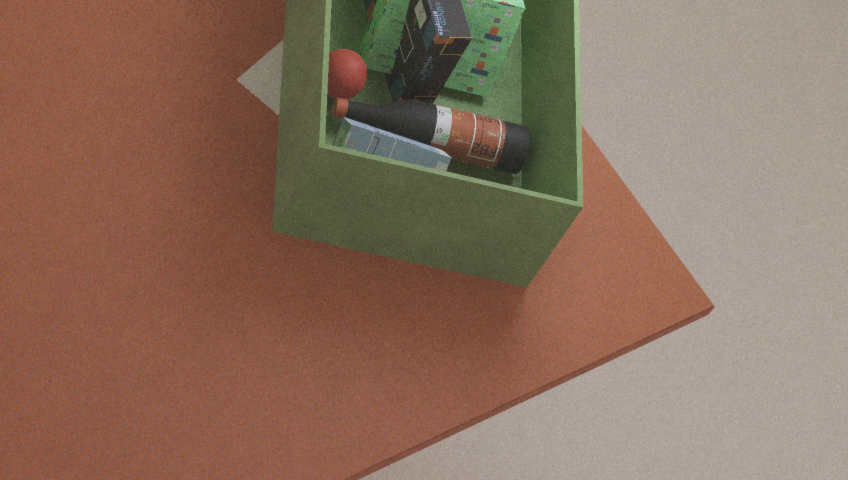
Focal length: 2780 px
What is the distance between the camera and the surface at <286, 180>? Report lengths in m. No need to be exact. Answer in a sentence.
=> It's about 4.0m away.
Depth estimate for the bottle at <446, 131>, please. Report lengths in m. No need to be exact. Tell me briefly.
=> Close to 4.2m.
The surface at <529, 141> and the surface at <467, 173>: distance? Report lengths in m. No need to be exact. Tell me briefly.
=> Estimated: 0.1m.
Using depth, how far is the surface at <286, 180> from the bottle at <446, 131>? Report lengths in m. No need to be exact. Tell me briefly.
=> Roughly 0.3m.
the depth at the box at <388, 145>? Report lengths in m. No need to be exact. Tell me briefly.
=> Close to 4.1m.
